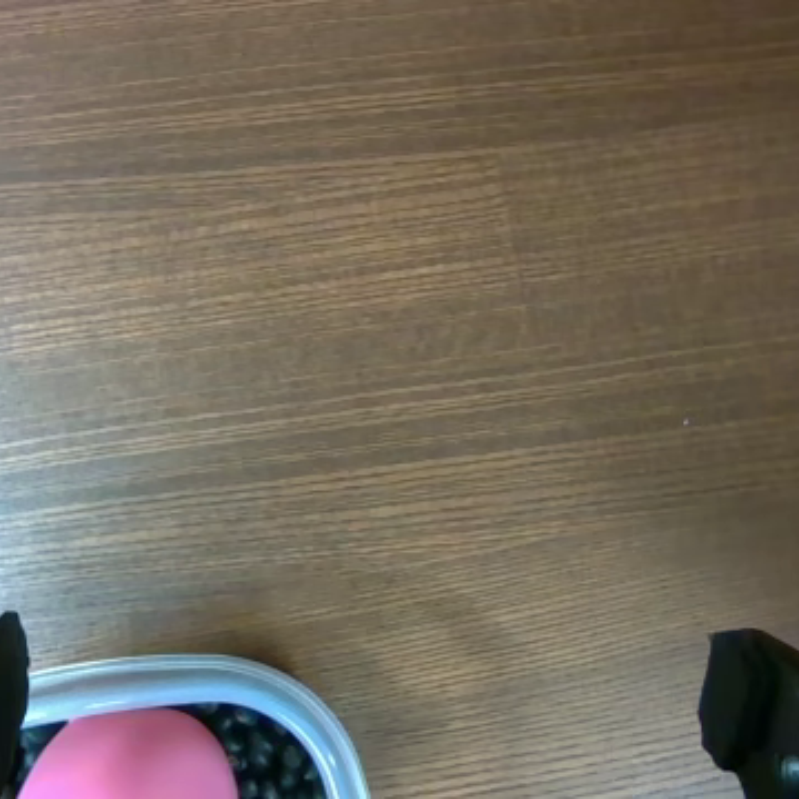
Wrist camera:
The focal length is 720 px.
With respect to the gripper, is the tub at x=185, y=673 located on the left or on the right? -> Should be left.
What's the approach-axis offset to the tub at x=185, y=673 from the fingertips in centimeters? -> 7.7cm.
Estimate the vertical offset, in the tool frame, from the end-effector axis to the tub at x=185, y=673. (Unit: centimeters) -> Roughly 8.1cm down.
